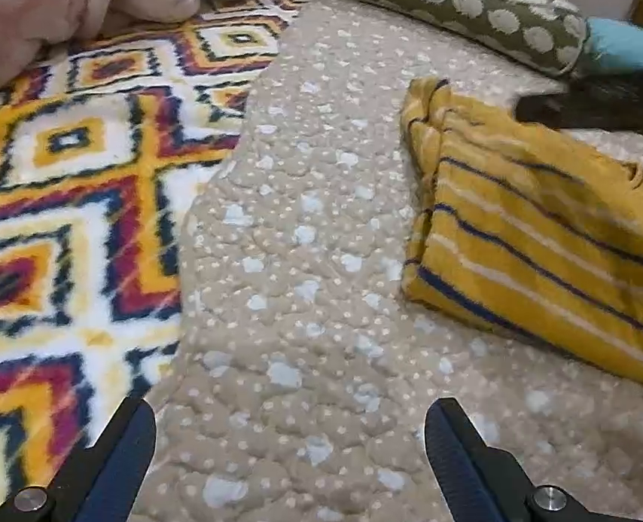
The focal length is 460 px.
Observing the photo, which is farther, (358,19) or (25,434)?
(358,19)

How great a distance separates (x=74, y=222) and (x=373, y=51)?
1.207ft

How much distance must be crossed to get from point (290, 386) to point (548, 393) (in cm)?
13.9

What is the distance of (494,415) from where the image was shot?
199mm

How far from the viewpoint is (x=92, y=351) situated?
0.583ft

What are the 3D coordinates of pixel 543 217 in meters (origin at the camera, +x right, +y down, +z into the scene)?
(0.131, -0.027, 0.251)

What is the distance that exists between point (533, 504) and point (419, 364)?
139mm

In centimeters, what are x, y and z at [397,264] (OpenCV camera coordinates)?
(4.1, 0.1, 25.2)

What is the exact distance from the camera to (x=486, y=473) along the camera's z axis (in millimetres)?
83

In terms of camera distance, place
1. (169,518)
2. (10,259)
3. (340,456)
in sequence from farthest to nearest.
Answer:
(10,259) → (340,456) → (169,518)

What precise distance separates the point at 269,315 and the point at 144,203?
4.08 inches

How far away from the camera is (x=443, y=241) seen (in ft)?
0.74

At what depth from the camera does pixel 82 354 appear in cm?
17.5

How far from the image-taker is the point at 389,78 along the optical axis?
421 mm

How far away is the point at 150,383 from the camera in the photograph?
174 mm

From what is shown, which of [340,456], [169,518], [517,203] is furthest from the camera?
[517,203]

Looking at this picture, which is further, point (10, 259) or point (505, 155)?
point (505, 155)

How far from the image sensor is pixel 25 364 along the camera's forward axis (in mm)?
160

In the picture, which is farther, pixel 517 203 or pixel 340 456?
pixel 517 203

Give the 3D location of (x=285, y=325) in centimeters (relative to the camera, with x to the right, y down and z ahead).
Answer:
(-1.6, 2.9, 20.4)

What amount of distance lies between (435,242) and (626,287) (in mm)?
132

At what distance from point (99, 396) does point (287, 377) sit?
77 millimetres

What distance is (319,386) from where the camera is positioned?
0.19m
